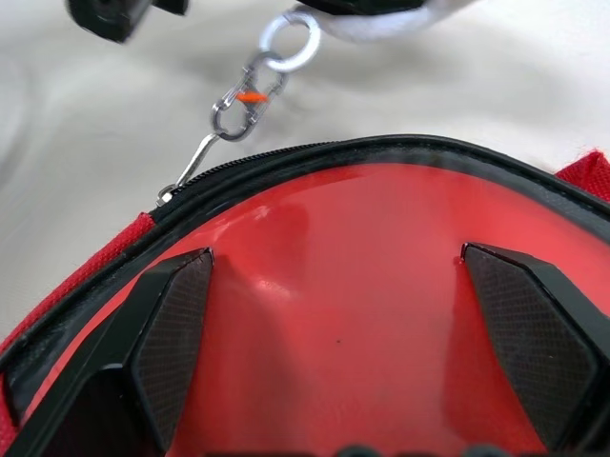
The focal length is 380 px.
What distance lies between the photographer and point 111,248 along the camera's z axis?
10.3 centimetres

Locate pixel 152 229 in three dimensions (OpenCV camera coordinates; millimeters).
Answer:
(-41, 0, 105)

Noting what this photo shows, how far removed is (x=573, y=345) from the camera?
6.2cm

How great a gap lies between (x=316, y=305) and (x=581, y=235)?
3.16 inches

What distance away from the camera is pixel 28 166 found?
0.163 metres

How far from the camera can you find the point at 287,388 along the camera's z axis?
87mm

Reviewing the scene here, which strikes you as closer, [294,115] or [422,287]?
[422,287]

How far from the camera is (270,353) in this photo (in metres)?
0.092

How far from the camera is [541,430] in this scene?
0.068 metres

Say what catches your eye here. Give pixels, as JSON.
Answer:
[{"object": "small metal clasp", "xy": [245, 97]}]

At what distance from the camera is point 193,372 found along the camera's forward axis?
8.8 centimetres

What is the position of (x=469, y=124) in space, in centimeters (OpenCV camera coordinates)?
(7.3, -4.5, 16.1)

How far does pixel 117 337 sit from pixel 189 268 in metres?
0.027

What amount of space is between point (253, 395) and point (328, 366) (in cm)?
1.9

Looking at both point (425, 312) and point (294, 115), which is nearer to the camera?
point (425, 312)

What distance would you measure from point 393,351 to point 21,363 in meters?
0.092

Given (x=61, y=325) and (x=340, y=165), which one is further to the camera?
(x=340, y=165)

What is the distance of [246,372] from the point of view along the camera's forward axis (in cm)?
8.9
